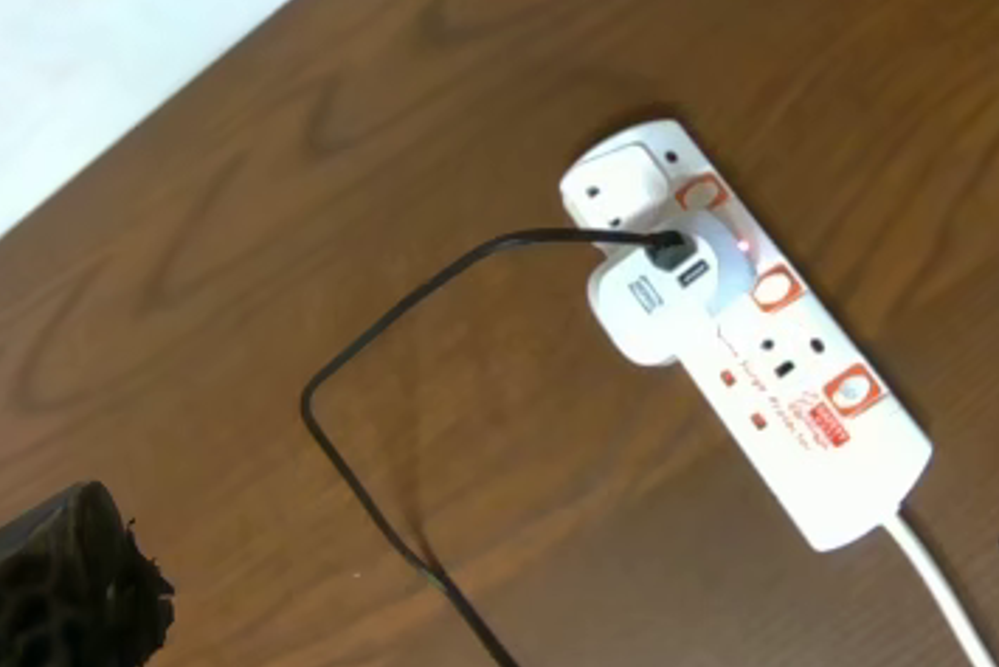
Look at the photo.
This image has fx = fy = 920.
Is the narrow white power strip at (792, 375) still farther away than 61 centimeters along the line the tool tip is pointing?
no

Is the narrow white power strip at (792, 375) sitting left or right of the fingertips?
Right!

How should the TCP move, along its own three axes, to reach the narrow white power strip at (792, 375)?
Right: 10.2 centimeters, down: 16.4 centimeters, forward: 26.1 centimeters

